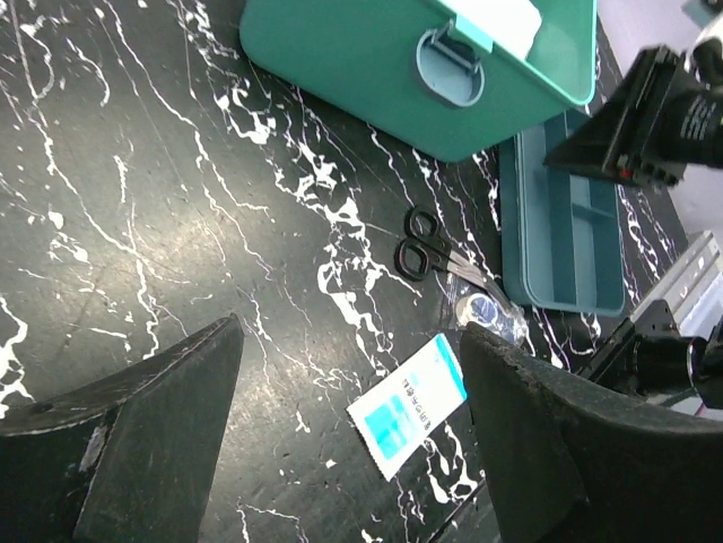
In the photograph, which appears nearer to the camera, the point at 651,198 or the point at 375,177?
the point at 375,177

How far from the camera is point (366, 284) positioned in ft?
1.068

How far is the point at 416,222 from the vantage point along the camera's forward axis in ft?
1.175

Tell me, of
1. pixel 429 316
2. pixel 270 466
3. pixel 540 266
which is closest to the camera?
pixel 270 466

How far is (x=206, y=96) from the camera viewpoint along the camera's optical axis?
284 millimetres

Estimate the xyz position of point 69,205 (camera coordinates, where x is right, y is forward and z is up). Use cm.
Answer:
(-15.3, 23.6, 3.7)

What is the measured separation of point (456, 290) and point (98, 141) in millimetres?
274

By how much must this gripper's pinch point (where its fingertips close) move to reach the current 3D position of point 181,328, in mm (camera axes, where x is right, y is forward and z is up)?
(-98, 107, -12)

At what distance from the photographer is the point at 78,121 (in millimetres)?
244

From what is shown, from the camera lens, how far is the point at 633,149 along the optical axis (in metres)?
0.343

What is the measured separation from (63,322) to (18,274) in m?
0.032

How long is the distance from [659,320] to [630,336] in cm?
7.0

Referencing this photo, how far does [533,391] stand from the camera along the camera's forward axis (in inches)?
3.44

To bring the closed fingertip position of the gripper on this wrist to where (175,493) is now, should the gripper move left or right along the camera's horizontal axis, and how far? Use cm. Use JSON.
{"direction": "left", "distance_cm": 3.7}

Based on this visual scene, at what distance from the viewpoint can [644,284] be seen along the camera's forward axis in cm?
53.1

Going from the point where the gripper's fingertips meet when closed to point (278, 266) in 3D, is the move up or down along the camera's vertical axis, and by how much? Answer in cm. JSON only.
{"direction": "up", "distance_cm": 2.4}

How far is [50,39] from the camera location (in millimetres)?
243

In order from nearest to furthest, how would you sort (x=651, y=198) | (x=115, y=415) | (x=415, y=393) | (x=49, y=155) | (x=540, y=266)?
(x=115, y=415) < (x=49, y=155) < (x=415, y=393) < (x=540, y=266) < (x=651, y=198)

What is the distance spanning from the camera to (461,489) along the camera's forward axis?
34.3cm

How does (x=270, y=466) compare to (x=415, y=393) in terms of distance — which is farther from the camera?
(x=415, y=393)

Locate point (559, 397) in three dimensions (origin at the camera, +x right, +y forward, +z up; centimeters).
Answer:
(3.8, 8.1, -2.3)

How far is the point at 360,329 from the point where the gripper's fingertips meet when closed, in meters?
0.170

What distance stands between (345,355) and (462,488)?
148 millimetres

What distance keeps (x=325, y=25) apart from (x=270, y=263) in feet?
0.479

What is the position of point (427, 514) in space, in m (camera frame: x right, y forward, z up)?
(0.055, 0.324, -0.176)

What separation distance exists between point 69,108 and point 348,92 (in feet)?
0.560
